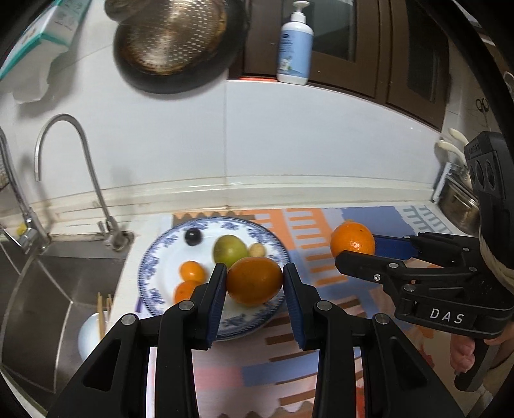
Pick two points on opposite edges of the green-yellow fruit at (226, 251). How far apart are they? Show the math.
Actual size ≈ 4.5 cm
Edge pixels: (214, 259), (242, 241)
Apparent size = √((242 - 214)² + (259 - 241)²) = 33 px
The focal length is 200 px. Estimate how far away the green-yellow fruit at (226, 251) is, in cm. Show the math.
Distance = focal length · actual size / apparent size = 200 · 4.5 / 33 = 27.3 cm
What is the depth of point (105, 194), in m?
0.34
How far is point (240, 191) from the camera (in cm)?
38.9
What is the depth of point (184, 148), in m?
0.33
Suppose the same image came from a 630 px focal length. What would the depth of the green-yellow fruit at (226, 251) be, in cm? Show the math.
Distance = focal length · actual size / apparent size = 630 · 4.5 / 33 = 85.9 cm
